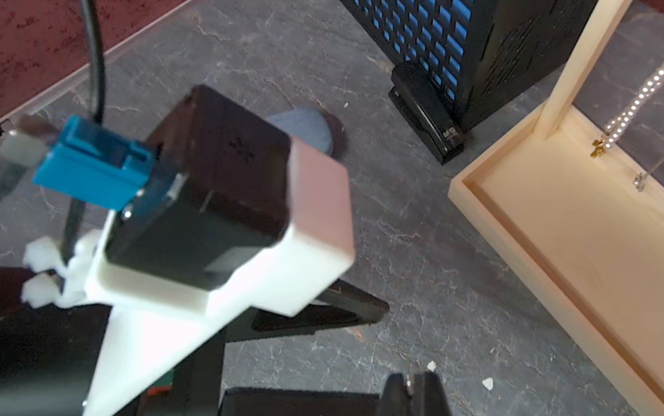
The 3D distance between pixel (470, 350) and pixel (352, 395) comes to 238 millimetres.
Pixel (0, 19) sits 505 millimetres from the camera.
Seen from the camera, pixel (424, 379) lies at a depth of 93 millimetres.
